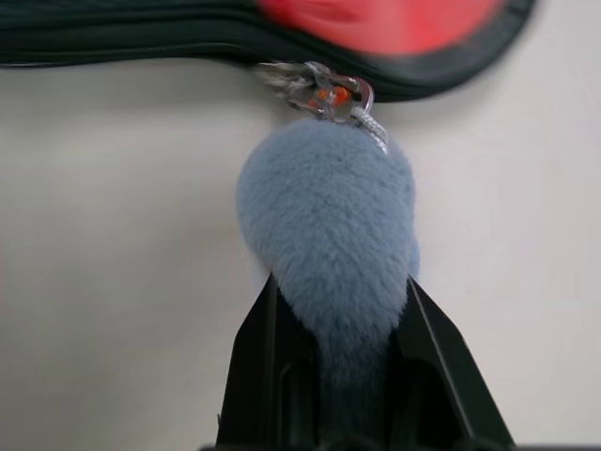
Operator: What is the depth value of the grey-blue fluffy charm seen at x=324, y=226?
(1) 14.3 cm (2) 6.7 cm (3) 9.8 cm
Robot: 2
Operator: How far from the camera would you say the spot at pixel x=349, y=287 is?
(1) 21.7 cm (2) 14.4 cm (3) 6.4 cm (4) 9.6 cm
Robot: 3
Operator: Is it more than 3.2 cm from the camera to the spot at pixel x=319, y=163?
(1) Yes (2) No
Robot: 1
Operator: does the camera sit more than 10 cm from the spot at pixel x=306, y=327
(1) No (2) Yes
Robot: 1
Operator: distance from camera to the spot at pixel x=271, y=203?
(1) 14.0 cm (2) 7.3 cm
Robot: 2
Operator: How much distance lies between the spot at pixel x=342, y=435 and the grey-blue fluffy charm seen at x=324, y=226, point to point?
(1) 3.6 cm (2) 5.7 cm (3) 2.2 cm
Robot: 1
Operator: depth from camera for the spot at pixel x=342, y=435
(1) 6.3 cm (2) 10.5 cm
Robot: 1
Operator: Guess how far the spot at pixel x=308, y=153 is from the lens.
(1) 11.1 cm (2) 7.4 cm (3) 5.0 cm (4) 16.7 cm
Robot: 2
